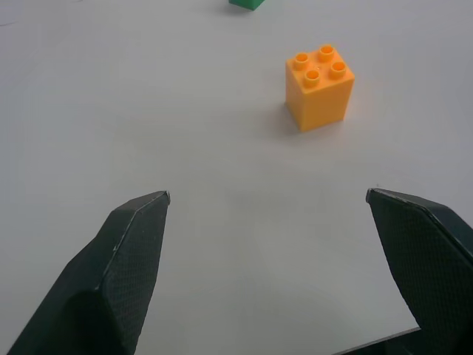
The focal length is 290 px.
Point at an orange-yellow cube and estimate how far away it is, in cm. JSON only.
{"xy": [319, 78], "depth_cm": 16.3}
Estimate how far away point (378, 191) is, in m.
0.09
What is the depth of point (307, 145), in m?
0.19
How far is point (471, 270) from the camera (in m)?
0.06
